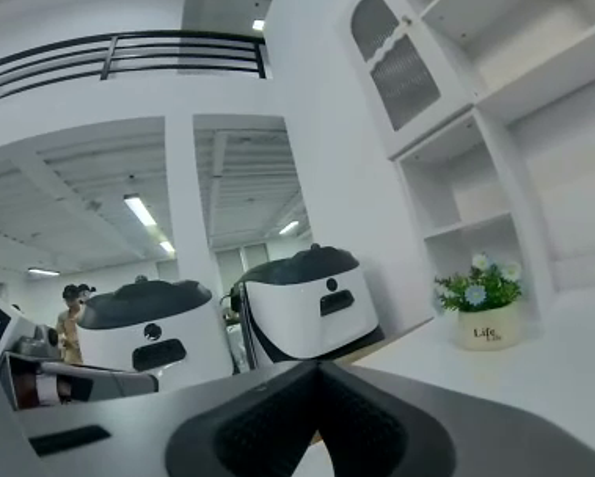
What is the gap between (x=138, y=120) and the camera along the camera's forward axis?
159.4 centimetres

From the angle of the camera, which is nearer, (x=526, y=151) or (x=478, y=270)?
(x=478, y=270)

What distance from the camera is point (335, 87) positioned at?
4.122ft

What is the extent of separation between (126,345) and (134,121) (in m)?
1.748

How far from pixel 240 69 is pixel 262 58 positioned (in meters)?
0.334

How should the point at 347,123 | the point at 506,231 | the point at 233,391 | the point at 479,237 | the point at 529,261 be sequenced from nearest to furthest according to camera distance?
the point at 233,391 → the point at 529,261 → the point at 506,231 → the point at 479,237 → the point at 347,123

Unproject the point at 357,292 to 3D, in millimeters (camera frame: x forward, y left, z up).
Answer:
(990, -258, -237)

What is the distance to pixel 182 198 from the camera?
1564mm

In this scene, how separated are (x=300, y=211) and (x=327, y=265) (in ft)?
12.223

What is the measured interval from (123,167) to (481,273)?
10.718ft

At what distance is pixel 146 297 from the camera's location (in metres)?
0.704

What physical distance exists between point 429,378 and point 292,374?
0.370 metres

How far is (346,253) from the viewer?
1.063 metres

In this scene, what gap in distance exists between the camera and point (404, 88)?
570mm

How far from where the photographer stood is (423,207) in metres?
0.651

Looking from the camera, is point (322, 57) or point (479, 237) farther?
point (322, 57)

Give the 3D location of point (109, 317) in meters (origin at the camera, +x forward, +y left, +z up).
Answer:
(0.626, 0.596, -0.242)

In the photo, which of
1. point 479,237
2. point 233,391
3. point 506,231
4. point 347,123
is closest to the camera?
point 233,391

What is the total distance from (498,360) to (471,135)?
576 mm

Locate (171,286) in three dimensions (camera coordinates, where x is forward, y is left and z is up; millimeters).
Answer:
(778, 441, -164)

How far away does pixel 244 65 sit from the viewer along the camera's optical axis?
226.4 cm

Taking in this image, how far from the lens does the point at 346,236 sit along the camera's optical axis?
1425 millimetres

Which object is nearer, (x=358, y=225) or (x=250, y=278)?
(x=250, y=278)
